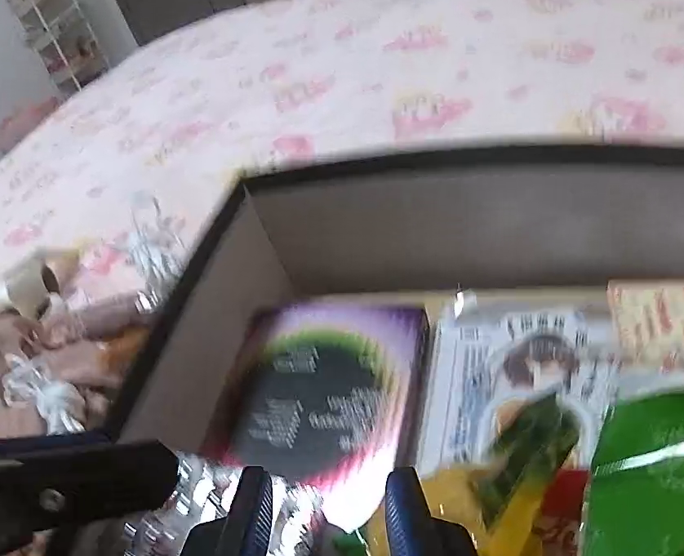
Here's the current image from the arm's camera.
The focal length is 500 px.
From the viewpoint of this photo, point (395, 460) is 20.5 cm away.
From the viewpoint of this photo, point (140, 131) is 73.2 cm away.
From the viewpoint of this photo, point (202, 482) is 17.4 cm away.
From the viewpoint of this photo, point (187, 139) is 62.2 cm away.
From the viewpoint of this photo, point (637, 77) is 41.2 cm away.
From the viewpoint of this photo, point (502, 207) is 26.0 cm away.
